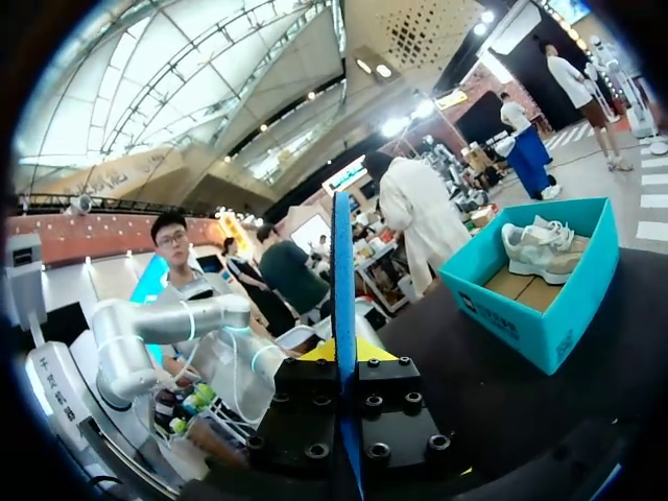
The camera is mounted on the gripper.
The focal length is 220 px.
Q1. What distance is there between pixel (302, 428) and pixel (409, 300)?
a: 1.72 metres b: 2.46 metres c: 3.52 metres
A1. b

Q2. For this photo, is pixel (528, 170) or pixel (378, 319) closer to the camera?
a: pixel (528, 170) b: pixel (378, 319)
A2. b

Q3. How far is pixel (528, 170) to pixel (420, 218)?
a: 3.58 metres b: 9.35 metres c: 5.79 metres d: 2.22 metres
A3. d

Q4. which is nearer, pixel (420, 218) or pixel (302, 428)
a: pixel (302, 428) b: pixel (420, 218)
A4. a

Q5. Is pixel (307, 71) nearer than 1.8 metres to the camera or not?
a: No b: Yes
A5. a

Q6. Pixel (312, 365) vs pixel (409, 300): is the first one nearer the camera?
a: Yes b: No
A6. a

Q7. Distance, pixel (378, 319) to pixel (312, 365)?
a: 1.43 metres b: 6.85 metres c: 3.13 metres
A7. a

